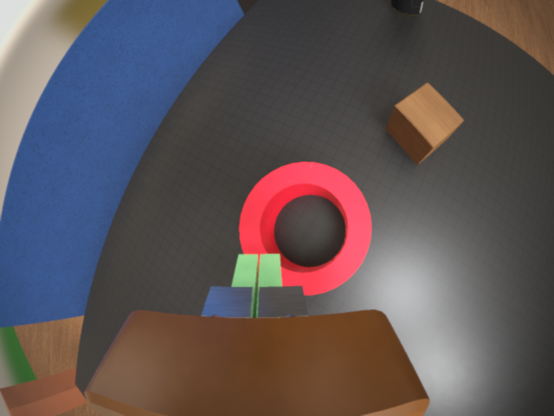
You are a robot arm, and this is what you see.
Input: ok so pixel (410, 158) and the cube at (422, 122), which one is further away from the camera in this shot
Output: pixel (410, 158)
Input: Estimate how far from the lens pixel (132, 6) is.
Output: 302 millimeters
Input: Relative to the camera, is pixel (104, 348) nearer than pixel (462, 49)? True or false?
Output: false
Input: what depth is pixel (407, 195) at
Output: 222 millimeters
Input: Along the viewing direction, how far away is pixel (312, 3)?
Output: 292 millimeters
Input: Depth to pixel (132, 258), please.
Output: 299 millimeters
